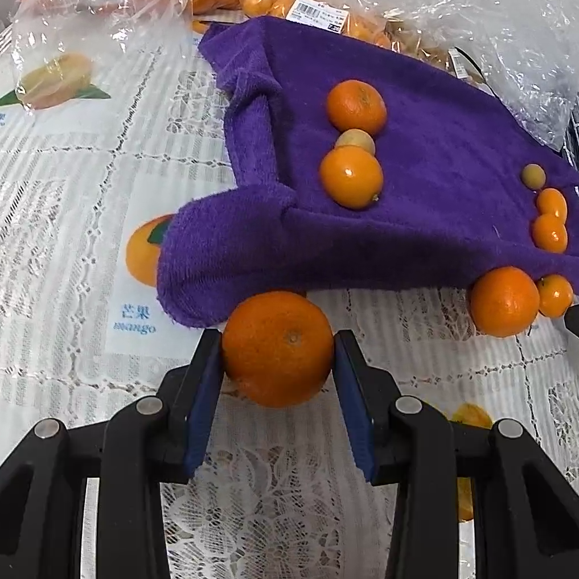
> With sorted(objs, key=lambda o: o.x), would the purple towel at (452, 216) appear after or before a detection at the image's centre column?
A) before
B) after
B) after
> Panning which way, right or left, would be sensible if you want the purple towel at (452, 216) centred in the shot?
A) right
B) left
A) right
